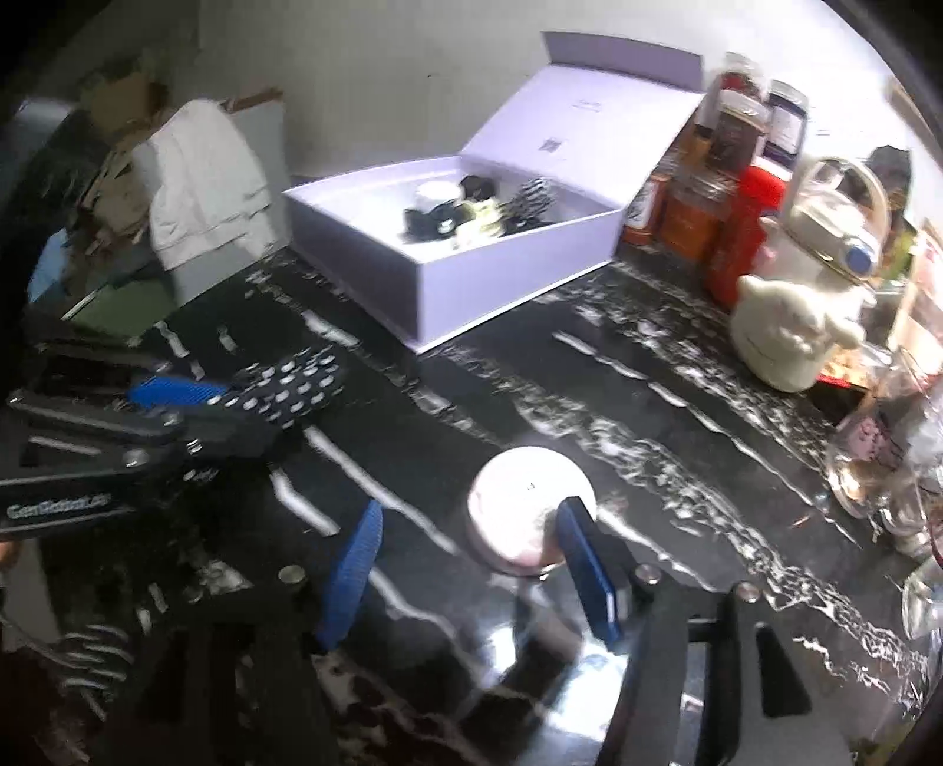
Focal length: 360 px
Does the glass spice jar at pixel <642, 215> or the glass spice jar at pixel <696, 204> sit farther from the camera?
That would be the glass spice jar at pixel <642, 215>.
